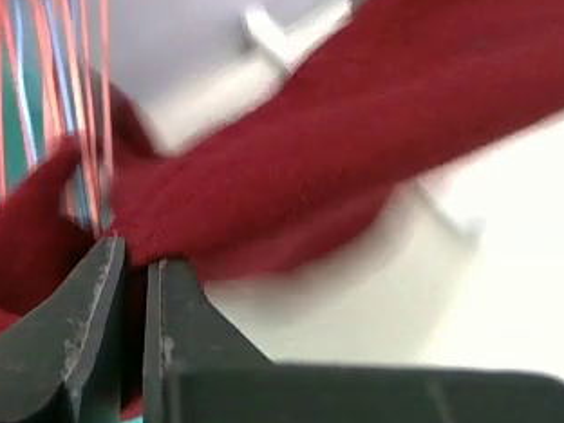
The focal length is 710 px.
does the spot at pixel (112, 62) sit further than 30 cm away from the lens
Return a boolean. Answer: true
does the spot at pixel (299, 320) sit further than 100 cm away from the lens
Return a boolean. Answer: false
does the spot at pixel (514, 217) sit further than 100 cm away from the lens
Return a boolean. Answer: false
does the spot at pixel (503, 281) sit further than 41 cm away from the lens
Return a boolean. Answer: true
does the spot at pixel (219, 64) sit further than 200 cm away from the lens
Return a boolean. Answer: false
